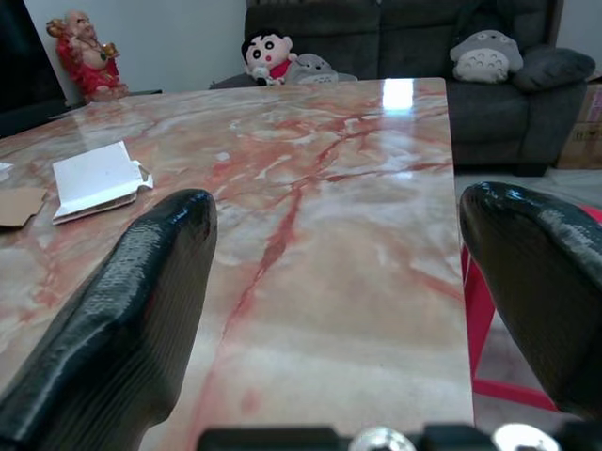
depth to the point at (146, 104) (meters) ... 0.91
the point at (253, 411) distance from the point at (417, 388) (meters) ... 0.08
closer one (the point at (253, 411), the point at (61, 272)) ... point at (253, 411)
the point at (424, 268) camera range (meters) ... 0.27
